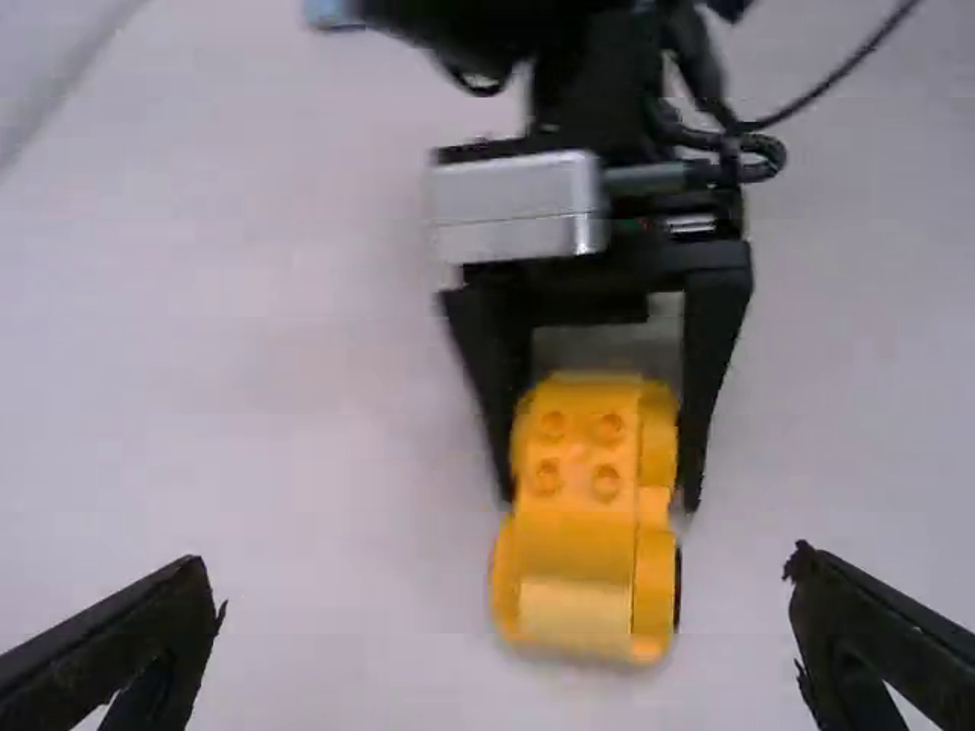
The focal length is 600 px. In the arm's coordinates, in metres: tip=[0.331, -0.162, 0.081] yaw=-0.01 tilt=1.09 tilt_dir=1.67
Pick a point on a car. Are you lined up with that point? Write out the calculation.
Car: pixel (579, 533)
Spot straight below the gripper: (578, 692)
Error right in the image ≈ 0.008 m
Error up in the image ≈ 0.036 m
Image right, in the arm's axes = (cos(yaw), sin(yaw)) = (cos(-0.01), sin(-0.01)) = (1.000, -0.010)
Image up, in the arm's axes = (-sin(yaw), cos(yaw)) = (0.010, 1.000)
Move = error right · image right + error up · image up = 0.008 · (1.000, -0.010) + 0.036 · (0.010, 1.000) = (0.008, 0.036) m
New position = tip + move = (0.331, -0.162) + (0.008, 0.036) = (0.339, -0.126) m
Distance to move = √(0.008² + 0.036²) = 0.037 m
Lined up (within 0.02 m)? 0.037 ≥ 0.02, so no
